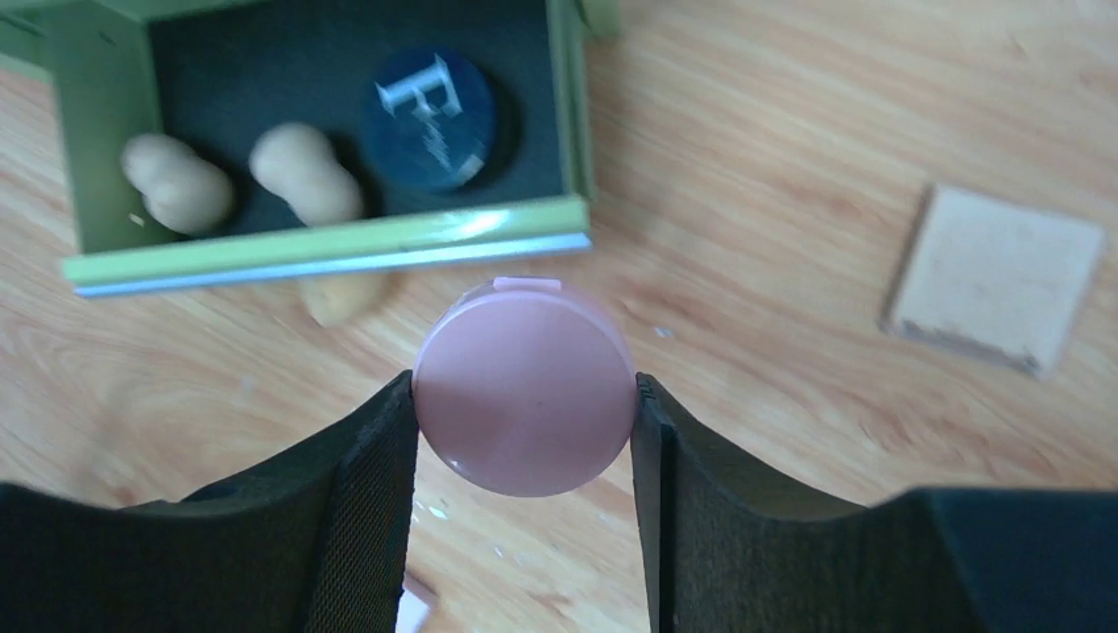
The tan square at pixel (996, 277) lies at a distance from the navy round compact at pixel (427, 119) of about 26 cm.
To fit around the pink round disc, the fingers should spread 5 cm.
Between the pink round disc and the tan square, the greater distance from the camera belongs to the tan square.
